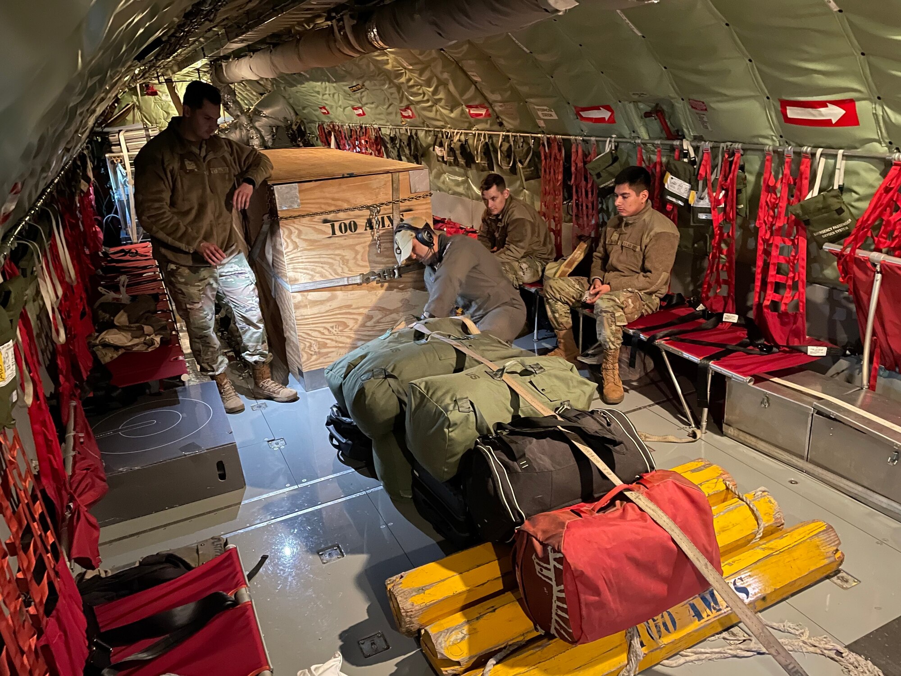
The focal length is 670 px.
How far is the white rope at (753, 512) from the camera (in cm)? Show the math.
Edges: (758, 488), (758, 540)
Actual size ≈ 24.2 cm
Size in the image = 540 − 488 = 52 px
Distance = focal length × actual size / size in the image = 670 × 24.2 / 52 = 311.8 cm
